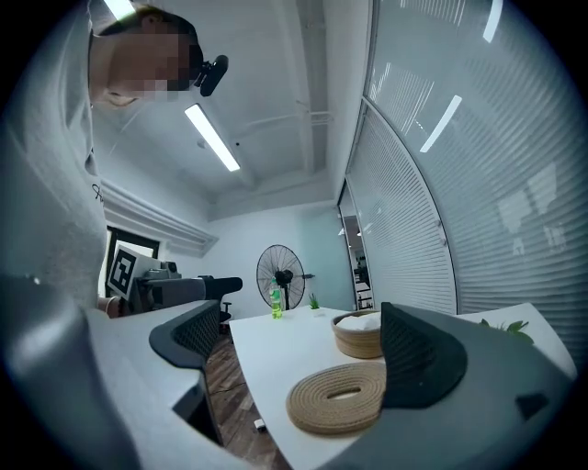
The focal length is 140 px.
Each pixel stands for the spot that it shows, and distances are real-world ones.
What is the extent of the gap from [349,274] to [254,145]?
3.041m

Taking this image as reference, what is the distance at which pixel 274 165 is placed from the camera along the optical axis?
2968mm

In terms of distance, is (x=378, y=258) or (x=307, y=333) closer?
(x=307, y=333)

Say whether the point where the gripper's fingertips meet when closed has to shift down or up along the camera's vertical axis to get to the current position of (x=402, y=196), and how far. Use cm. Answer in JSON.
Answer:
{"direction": "up", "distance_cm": 31.6}

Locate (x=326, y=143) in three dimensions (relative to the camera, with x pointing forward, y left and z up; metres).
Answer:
(2.538, -0.654, 1.917)

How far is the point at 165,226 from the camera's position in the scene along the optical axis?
6.671 ft

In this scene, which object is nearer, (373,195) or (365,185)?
(373,195)

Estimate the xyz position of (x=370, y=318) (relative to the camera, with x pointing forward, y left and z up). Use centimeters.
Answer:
(33.9, -22.0, -24.2)

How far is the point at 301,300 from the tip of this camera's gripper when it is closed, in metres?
2.524

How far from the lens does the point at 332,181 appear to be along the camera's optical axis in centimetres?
277.1

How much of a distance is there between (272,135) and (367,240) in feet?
7.845

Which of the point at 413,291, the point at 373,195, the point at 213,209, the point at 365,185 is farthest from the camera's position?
the point at 213,209

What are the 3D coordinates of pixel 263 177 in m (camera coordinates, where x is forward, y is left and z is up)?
(3.276, 0.795, 1.459)

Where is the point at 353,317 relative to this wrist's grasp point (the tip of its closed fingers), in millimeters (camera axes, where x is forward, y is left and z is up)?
(296, -199, -216)

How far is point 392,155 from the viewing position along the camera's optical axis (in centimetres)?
78.0

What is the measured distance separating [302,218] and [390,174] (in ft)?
6.594

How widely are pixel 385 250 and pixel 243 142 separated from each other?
2.825 meters

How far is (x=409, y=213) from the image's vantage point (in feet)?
2.443

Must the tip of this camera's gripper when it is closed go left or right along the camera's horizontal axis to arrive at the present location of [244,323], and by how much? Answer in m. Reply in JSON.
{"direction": "left", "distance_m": 0.281}

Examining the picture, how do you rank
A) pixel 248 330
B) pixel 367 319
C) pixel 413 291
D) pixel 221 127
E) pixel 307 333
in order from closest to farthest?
1. pixel 367 319
2. pixel 307 333
3. pixel 248 330
4. pixel 413 291
5. pixel 221 127

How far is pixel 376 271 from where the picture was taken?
4.397 ft

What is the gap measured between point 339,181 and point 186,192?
3.168 metres

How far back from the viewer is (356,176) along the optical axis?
5.148ft

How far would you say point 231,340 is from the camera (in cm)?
194.3

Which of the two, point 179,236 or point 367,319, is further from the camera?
point 179,236

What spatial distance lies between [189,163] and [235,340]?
10.690ft

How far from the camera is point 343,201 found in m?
2.601
